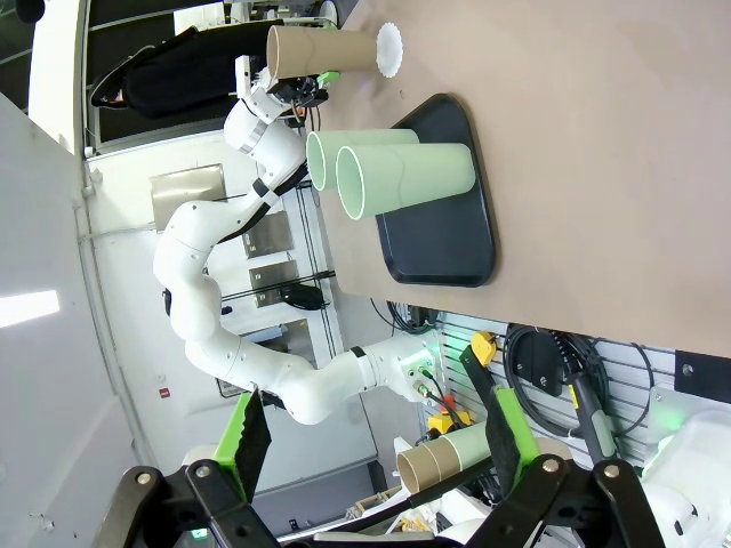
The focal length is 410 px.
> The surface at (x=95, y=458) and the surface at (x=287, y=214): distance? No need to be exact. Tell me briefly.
~3.0 m
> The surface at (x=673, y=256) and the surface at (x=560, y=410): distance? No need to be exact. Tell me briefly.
~0.4 m
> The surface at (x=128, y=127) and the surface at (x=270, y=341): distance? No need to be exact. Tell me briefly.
~2.9 m
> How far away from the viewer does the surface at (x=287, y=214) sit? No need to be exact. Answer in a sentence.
It's about 4.3 m away.
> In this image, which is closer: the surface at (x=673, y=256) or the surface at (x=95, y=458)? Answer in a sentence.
It looks like the surface at (x=673, y=256) is nearer.
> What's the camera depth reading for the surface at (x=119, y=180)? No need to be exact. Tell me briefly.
Somewhere near 3.8 m.
